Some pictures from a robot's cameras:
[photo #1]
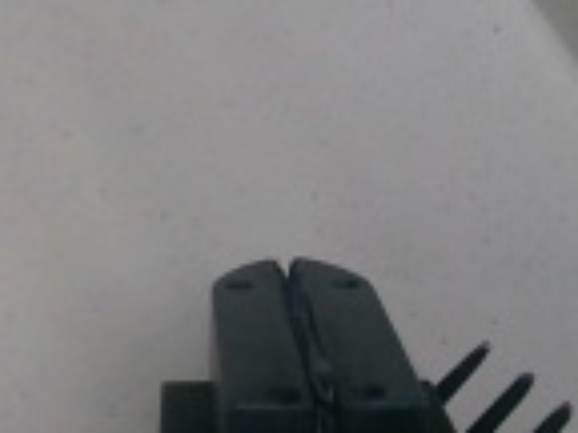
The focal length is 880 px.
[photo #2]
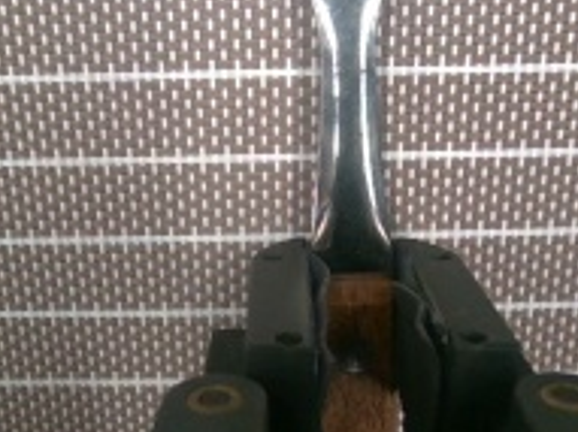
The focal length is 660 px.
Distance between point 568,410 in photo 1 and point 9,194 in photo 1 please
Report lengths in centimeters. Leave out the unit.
8.2
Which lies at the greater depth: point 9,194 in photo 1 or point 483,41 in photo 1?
point 483,41 in photo 1
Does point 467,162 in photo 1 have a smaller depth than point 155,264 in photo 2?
no
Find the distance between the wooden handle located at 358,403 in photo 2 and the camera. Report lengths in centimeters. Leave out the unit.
8.4
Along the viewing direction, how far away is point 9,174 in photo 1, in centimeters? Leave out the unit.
12.3
